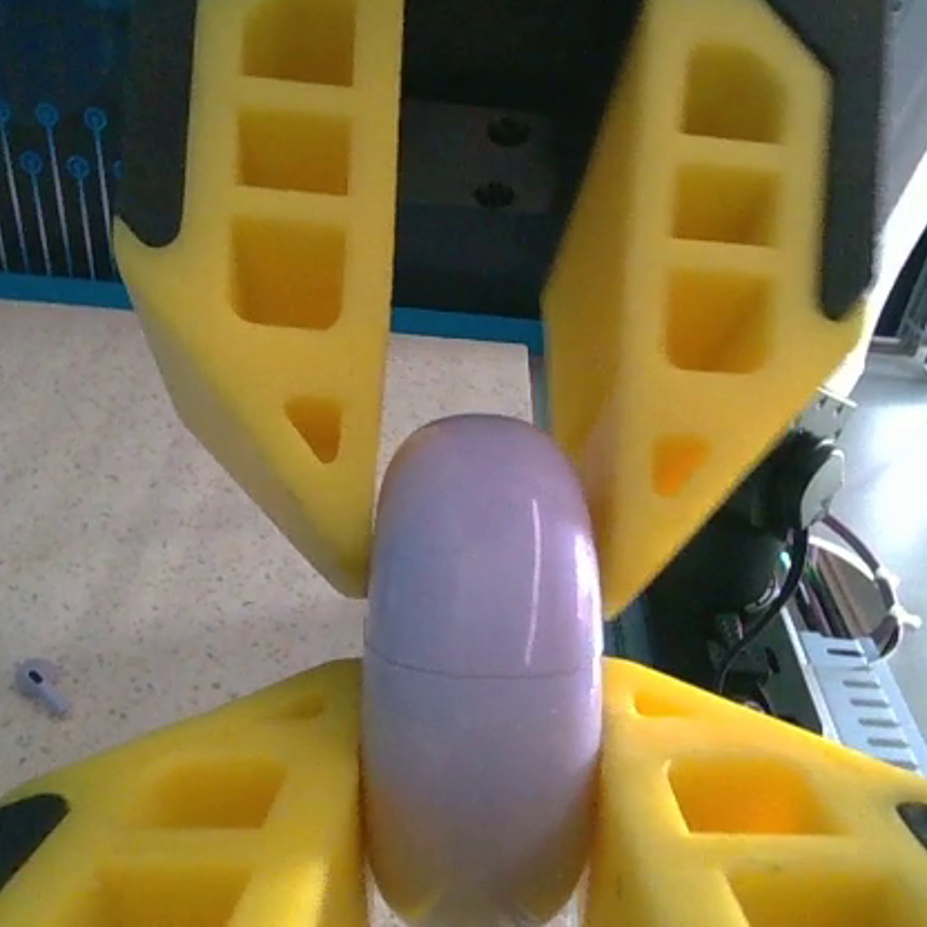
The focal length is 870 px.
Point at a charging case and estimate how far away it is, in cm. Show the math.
Location: (484, 593)
Edges: (364, 665), (600, 671)
Size in pixels = √((600 - 364)² + (671 - 665)²) = 236 px
True size ≈ 1.9 cm
Depth = focal length · true size / size in pixels = 870 · 1.9 / 236 = 7.0 cm
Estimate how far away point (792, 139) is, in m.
0.087
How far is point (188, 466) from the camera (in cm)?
51.7
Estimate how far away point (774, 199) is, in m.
0.087
